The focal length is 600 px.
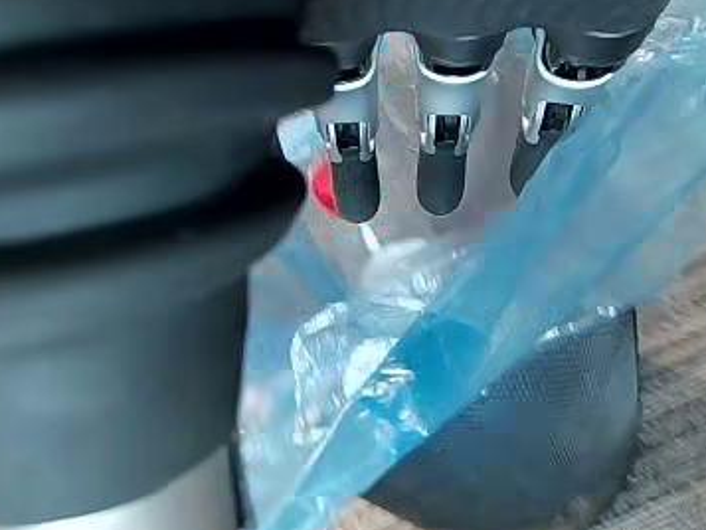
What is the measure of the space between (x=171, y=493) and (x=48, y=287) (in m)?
0.027

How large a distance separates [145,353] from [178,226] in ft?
0.042

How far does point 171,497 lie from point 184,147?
3.8 centimetres

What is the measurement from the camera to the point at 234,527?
76mm

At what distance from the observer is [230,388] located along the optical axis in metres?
0.069

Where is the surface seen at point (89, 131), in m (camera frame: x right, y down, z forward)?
(-0.019, -0.010, 0.046)

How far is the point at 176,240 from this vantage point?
55 millimetres

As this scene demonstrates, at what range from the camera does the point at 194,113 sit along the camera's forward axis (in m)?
0.050

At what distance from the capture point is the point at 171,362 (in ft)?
0.197

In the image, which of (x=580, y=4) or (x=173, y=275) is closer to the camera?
(x=173, y=275)

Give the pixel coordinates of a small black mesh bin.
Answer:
(521,430)

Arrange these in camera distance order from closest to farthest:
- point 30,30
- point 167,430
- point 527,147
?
point 30,30, point 167,430, point 527,147

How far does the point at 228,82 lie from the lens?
51mm

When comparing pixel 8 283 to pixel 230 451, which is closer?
pixel 8 283

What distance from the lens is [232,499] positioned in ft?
0.244

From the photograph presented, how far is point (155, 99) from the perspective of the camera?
0.154ft

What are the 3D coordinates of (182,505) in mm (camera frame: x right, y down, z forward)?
(-18, 26, 67)
